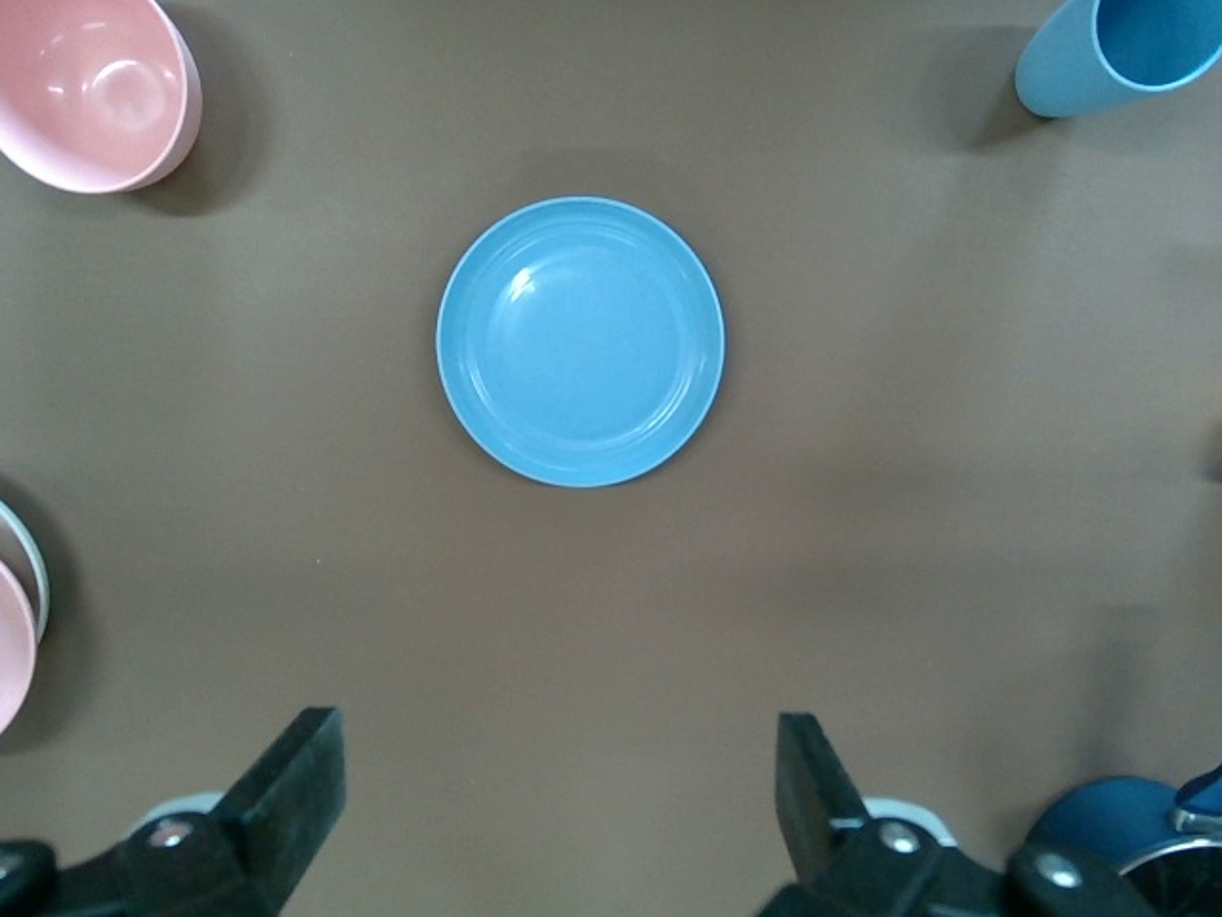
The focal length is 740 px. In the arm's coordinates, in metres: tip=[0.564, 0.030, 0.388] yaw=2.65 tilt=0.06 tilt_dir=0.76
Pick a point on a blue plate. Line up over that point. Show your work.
Blue plate: pixel (579, 323)
Spot straight below the gripper: (604, 455)
Gap right in the image ≈ -0.017 m
Gap up in the image ≈ 0.094 m
Image right, in the arm's axes = (cos(yaw), sin(yaw)) = (cos(2.65), sin(2.65)) = (-0.882, 0.472)
Image up, in the arm's axes = (-sin(yaw), cos(yaw)) = (-0.472, -0.882)
Move = gap right × image right + gap up × image up = -0.017 × (-0.882, 0.472) + 0.094 × (-0.472, -0.882) = (-0.029, -0.091) m
Goal = tip + move = (0.564, 0.030) + (-0.029, -0.091) = (0.535, -0.061) m
Distance to move = √((-0.029)² + (-0.091)²) = 0.096 m
Already lined up (within 0.02 m)? 0.096 ≥ 0.02, so no
